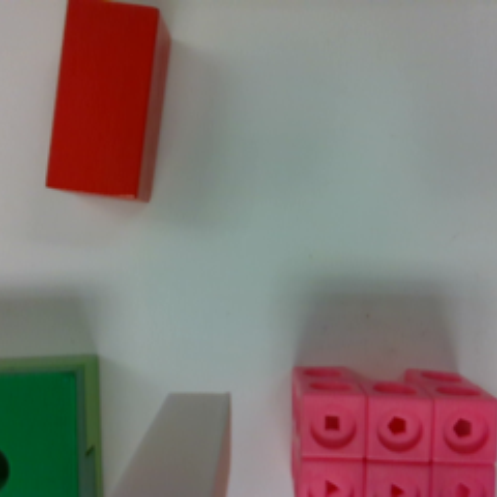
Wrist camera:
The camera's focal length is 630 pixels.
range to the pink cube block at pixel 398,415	19.1 cm
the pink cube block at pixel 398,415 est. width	1.9 cm
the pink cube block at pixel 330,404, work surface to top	4.0 cm
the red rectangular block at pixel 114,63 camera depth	19.9 cm
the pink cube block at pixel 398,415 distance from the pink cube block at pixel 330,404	2.1 cm
